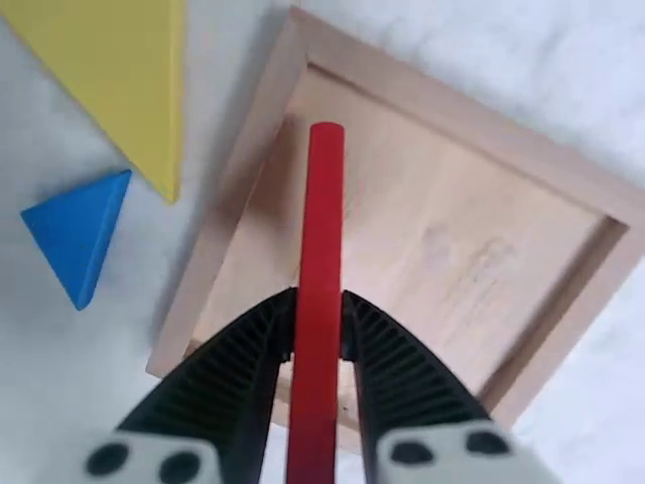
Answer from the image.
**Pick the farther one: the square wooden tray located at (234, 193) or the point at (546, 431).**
The point at (546, 431), by depth.

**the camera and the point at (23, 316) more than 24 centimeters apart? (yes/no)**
no

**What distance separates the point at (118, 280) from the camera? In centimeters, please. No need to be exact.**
It's 14 centimeters away.

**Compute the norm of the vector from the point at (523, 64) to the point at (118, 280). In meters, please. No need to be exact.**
Approximately 0.13 meters.

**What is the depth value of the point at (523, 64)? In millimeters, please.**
The depth is 118 millimeters.

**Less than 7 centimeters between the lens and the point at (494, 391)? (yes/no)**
no

